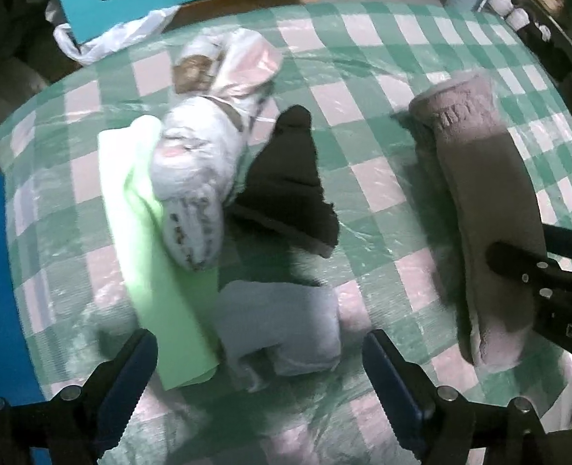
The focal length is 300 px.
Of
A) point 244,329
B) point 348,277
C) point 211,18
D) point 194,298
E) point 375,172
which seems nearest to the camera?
point 244,329

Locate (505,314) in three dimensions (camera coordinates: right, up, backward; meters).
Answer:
(0.139, -0.048, -0.142)

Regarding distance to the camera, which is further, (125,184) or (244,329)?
(125,184)

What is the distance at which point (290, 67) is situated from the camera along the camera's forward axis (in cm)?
19.9

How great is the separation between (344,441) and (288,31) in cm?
29.2

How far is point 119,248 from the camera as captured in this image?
0.147 metres

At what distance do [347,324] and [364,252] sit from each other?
4.5cm

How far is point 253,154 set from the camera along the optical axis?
184 millimetres

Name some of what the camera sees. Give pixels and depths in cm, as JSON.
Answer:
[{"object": "long grey-brown fleece sock", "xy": [482, 195], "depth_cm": 15.3}, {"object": "white plastic bag", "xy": [105, 37], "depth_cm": 25.7}, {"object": "light green cloth", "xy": [159, 273], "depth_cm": 14.5}, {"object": "green-checked tablecloth", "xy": [361, 46], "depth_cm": 21.0}, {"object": "black sock", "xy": [288, 181], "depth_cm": 14.5}, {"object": "small folded grey sock", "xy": [284, 326], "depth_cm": 12.5}]

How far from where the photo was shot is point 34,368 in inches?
4.87

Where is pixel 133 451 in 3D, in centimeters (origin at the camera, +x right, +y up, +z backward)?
(-8.5, -12.6, -11.9)

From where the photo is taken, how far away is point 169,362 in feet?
0.442

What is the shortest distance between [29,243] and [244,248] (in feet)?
0.477

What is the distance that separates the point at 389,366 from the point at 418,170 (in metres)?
0.158

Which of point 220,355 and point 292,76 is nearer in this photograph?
point 220,355

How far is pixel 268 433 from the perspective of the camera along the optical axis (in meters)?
0.139

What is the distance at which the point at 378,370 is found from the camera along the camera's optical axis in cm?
9.0

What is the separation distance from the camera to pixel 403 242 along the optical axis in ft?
0.602
